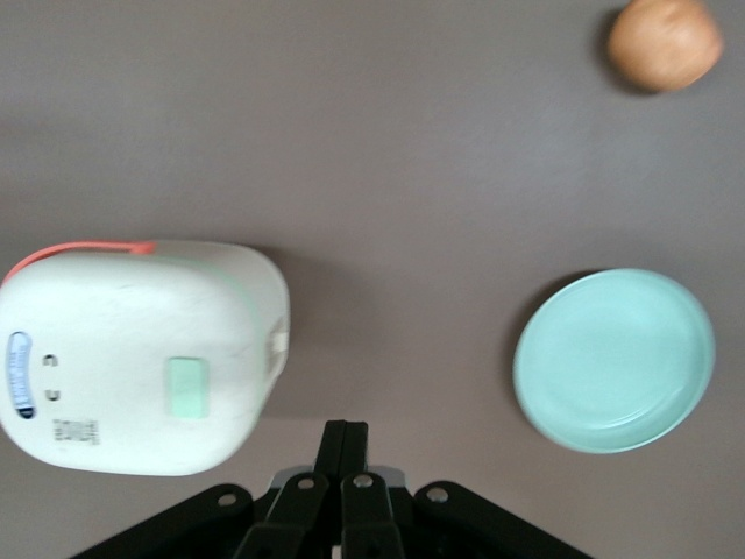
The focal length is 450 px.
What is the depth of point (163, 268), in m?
0.298
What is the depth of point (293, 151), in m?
0.450
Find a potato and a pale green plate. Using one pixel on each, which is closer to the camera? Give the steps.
Potato: pixel (666, 43), depth ≈ 37.5 cm
Pale green plate: pixel (614, 358), depth ≈ 47.8 cm
Comparison: 37.5 < 47.8
Answer: potato
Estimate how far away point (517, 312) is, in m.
0.476
